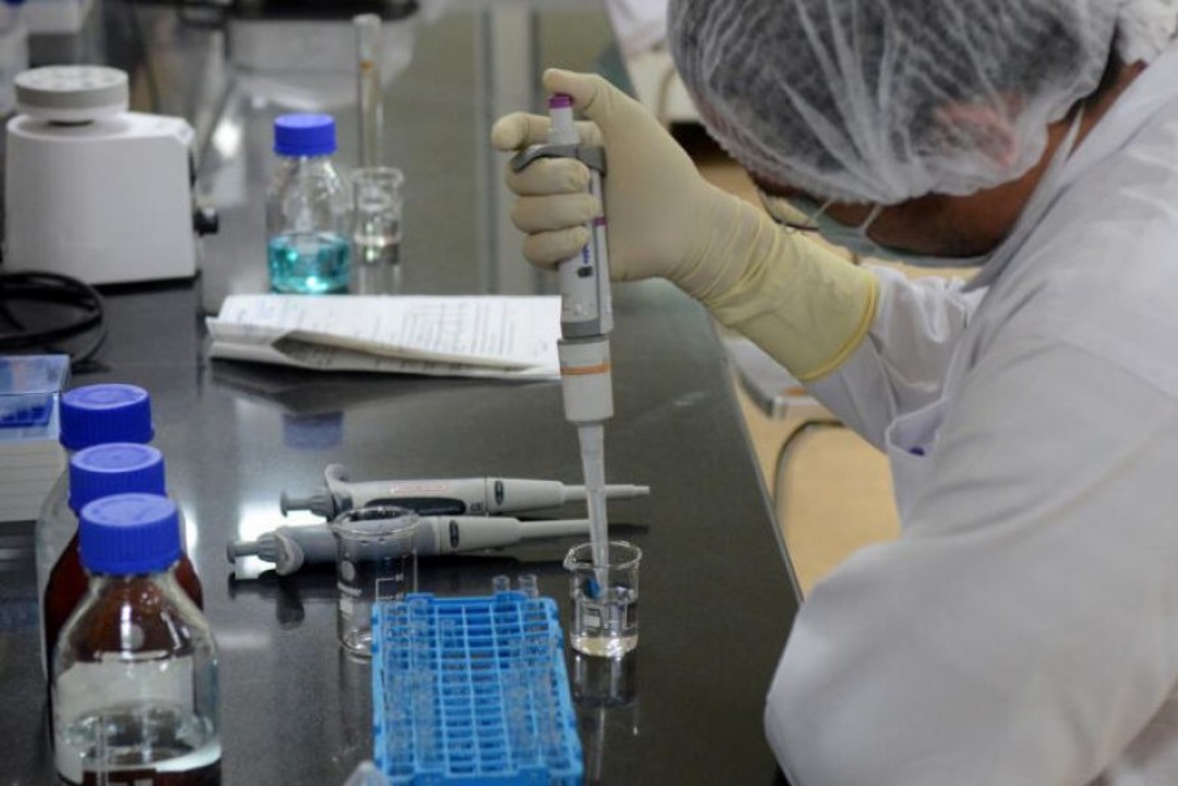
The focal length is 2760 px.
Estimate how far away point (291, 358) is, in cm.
187.8
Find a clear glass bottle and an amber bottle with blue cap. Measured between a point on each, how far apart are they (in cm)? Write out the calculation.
Clear glass bottle: pixel (80, 434), depth ≈ 141.3 cm
Amber bottle with blue cap: pixel (100, 485), depth ≈ 134.2 cm
Gap across the image ≈ 3.3 cm
Depth gap = 141.3 - 134.2 = 7.1 cm
Total distance = √(gap across the image² + depth gap²) = √(3.3² + 7.1²) = 7.8 cm
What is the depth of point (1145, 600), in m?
1.349
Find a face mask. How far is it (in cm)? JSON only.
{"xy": [851, 236], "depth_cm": 153.3}
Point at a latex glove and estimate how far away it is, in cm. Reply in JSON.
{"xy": [685, 232], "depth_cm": 177.5}
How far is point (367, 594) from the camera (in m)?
1.515
